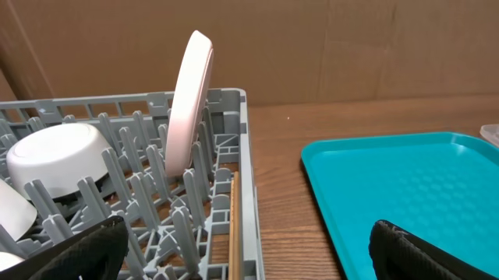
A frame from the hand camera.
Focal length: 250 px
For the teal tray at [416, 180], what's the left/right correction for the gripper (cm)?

right by 23.4

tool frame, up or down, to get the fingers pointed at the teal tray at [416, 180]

down

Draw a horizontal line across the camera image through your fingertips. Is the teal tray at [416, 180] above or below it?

above

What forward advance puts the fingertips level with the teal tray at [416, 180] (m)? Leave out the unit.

0.223

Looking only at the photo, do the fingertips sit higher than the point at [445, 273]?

yes

